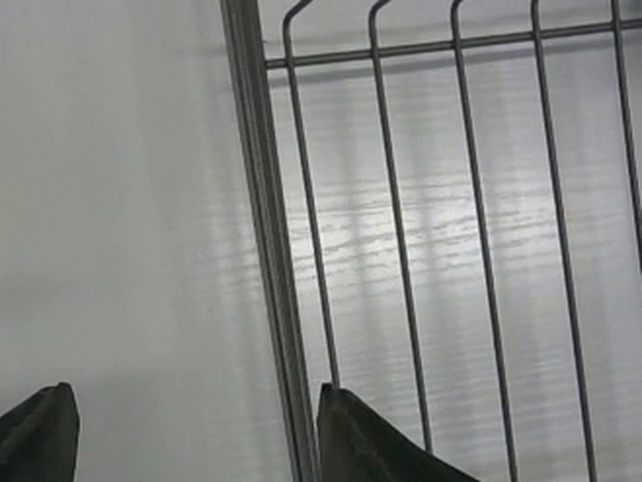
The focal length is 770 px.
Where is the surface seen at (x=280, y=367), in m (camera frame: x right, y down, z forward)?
(-0.016, 0.048, 0.286)

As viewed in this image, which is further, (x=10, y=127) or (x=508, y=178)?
(x=508, y=178)

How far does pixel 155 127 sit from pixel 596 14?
17.9 cm

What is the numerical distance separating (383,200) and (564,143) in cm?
7.7

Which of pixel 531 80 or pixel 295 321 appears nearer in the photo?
pixel 295 321

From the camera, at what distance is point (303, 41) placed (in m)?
0.295

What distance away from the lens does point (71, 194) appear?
0.271m

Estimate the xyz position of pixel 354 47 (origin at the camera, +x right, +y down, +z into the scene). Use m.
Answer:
(0.012, -0.072, 0.299)

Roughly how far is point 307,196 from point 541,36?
0.111 meters

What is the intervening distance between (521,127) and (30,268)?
7.68 inches

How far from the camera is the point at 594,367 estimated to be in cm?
31.5

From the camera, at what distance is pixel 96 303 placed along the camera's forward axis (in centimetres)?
27.2

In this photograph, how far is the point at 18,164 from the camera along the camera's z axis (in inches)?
10.53

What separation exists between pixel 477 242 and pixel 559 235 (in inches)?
1.33

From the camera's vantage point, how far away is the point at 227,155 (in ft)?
0.936

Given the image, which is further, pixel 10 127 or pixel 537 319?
pixel 537 319

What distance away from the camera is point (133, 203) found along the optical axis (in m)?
0.276

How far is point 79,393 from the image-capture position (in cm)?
26.8

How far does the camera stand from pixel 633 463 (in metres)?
0.317

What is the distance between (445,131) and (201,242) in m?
0.103

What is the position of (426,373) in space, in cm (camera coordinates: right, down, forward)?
(4.0, 5.2, 29.9)
